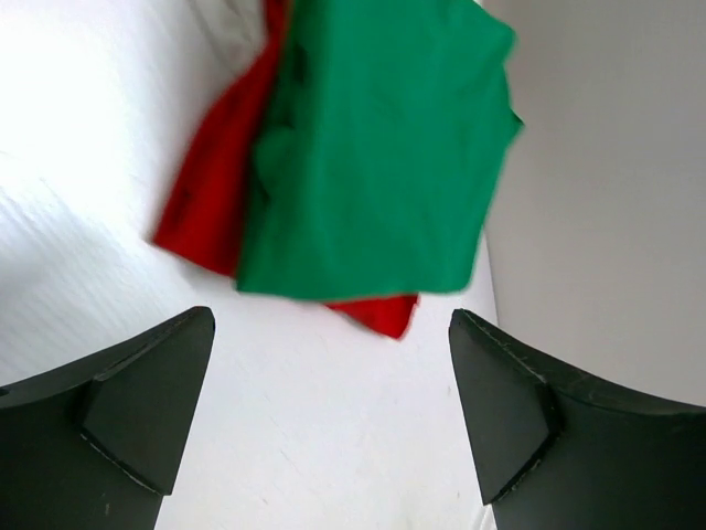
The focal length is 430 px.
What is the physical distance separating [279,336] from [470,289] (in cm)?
33.5

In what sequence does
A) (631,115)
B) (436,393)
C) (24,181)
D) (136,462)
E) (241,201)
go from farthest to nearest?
(436,393)
(631,115)
(241,201)
(24,181)
(136,462)

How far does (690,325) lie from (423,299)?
1.112 feet

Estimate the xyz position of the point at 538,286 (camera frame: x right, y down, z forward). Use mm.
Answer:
(260, 23, 578)

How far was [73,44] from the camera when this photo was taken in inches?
6.44

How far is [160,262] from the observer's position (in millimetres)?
205

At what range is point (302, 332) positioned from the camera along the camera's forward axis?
0.967 feet

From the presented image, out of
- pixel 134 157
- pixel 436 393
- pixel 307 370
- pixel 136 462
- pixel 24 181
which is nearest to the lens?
pixel 136 462

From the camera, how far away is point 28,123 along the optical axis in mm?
156

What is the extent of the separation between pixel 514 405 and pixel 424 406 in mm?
411

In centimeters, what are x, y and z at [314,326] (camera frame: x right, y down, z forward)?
(-2.1, 4.0, 30.5)

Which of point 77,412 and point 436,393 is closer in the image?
point 77,412

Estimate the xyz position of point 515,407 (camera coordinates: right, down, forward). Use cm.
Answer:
(3.6, 2.9, 9.1)

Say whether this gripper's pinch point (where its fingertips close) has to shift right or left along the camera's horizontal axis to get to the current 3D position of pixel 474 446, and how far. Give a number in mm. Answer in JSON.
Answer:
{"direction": "right", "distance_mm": 42}

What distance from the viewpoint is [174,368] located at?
0.12 meters

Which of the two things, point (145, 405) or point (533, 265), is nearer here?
point (145, 405)

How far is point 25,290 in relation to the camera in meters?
0.16

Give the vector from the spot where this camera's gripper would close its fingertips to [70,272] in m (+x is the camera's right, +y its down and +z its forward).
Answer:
(-0.106, -0.016, 0.024)

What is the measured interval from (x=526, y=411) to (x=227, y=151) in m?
0.18

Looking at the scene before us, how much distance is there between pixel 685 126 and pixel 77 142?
48.7 centimetres

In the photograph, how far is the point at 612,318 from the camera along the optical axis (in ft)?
1.82

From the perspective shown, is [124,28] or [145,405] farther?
[124,28]

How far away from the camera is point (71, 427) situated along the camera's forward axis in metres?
0.07

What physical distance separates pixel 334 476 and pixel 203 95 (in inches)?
11.65

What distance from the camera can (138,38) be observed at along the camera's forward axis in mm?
182

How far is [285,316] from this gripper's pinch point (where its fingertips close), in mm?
135

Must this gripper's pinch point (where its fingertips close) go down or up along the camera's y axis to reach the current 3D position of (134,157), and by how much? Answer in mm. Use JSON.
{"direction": "up", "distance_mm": 66}
